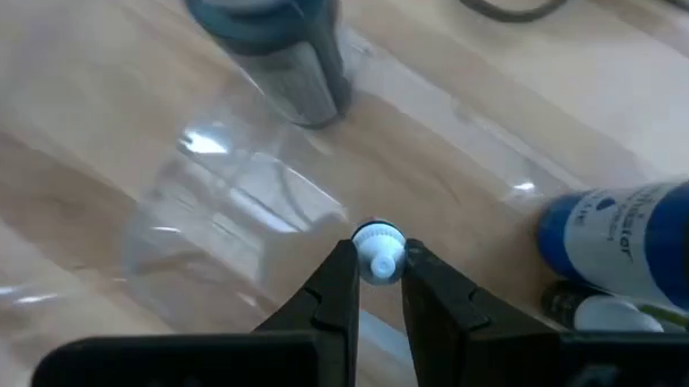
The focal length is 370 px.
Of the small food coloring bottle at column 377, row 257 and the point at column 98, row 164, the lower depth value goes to the small food coloring bottle at column 377, row 257.
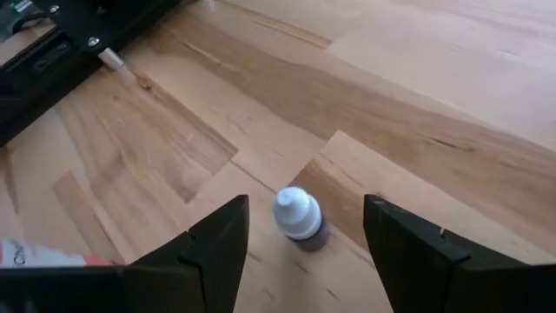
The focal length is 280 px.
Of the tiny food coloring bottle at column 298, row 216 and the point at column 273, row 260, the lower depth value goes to the tiny food coloring bottle at column 298, row 216.
